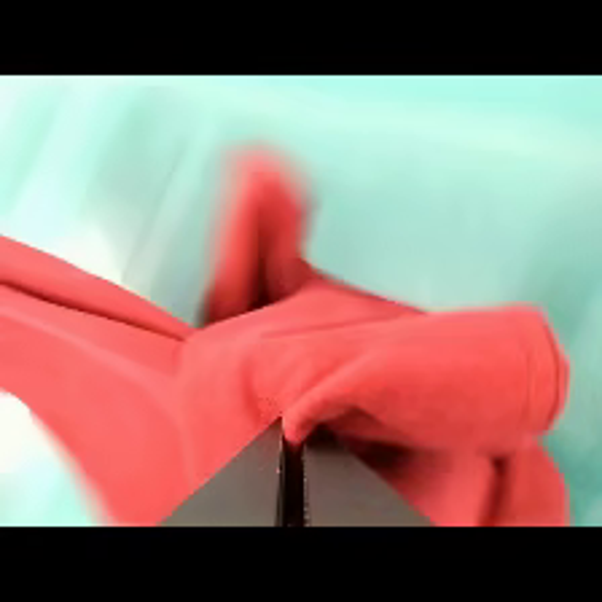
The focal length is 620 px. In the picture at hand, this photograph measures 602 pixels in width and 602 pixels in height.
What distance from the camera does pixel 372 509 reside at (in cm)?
11.0
